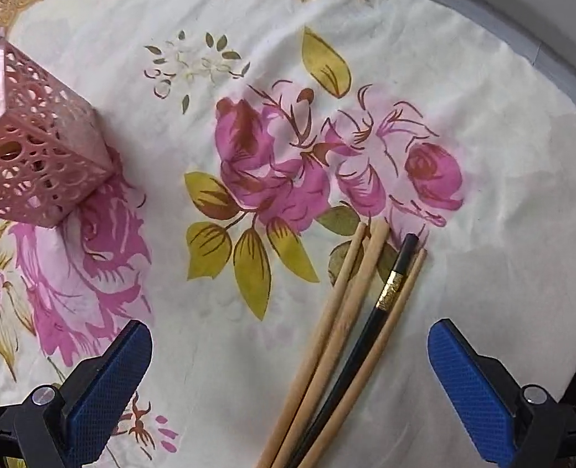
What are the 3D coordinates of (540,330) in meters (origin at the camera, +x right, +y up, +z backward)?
(0.144, -0.056, -0.150)

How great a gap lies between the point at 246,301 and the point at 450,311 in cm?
10.7

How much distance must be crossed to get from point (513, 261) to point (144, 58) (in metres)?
0.27

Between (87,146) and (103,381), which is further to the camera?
(87,146)

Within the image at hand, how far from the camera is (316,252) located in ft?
0.57

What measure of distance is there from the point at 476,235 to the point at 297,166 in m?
0.10

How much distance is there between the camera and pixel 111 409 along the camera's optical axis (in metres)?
0.08

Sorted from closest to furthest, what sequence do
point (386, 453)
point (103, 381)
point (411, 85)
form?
point (103, 381) < point (386, 453) < point (411, 85)

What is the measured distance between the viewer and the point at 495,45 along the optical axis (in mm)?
171

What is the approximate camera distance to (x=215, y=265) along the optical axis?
0.590 ft

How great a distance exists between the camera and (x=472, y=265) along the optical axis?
0.16 meters

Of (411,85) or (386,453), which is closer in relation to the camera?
(386,453)

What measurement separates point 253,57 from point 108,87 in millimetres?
109

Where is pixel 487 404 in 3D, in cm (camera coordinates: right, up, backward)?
(5.2, -4.5, -7.0)

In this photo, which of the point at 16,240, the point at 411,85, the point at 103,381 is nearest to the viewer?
the point at 103,381

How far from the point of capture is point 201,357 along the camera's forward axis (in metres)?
0.17

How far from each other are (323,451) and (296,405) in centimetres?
3.3

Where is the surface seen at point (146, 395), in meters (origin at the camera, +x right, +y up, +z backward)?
(-0.085, -0.097, -0.176)

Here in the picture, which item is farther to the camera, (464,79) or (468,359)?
(464,79)

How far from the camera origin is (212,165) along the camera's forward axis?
0.19 m

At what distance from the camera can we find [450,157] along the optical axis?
6.65 inches

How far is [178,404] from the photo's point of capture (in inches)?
6.80
